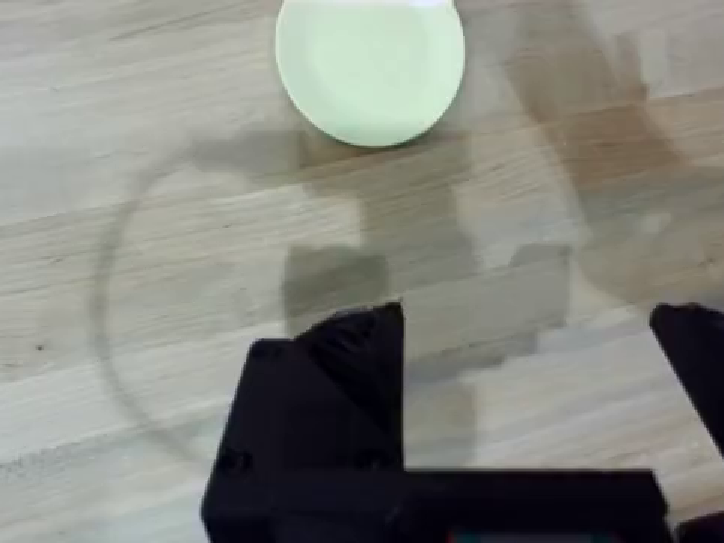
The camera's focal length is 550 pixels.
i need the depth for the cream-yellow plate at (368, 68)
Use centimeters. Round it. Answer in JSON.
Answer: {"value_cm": 34}
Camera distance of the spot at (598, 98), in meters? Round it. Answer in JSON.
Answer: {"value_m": 0.36}
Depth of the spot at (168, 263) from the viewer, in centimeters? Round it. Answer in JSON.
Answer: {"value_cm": 35}
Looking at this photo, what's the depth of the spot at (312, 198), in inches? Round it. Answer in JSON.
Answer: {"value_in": 14}
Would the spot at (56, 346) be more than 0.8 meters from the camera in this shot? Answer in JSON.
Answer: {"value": false}
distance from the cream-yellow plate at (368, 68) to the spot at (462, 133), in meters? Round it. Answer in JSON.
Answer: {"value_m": 0.07}
